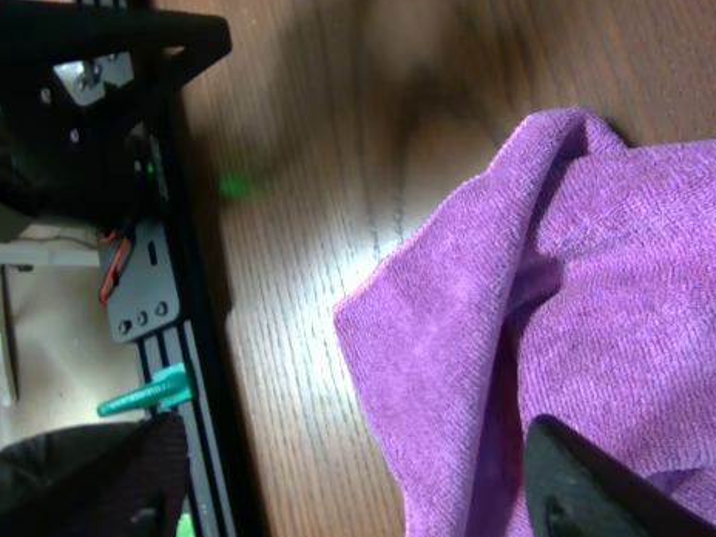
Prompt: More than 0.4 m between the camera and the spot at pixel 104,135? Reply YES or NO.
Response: NO

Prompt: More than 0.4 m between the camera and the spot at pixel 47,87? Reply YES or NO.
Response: NO

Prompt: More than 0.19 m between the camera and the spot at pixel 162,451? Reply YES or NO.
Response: NO

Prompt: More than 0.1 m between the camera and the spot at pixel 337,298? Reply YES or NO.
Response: YES

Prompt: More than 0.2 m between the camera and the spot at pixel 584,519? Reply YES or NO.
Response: NO

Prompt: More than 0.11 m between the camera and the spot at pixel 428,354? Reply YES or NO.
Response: YES

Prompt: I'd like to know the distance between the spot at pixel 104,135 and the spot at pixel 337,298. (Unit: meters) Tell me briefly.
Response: About 0.134 m apart.

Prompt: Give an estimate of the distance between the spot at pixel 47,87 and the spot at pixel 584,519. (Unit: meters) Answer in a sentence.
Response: The distance is about 0.193 m.

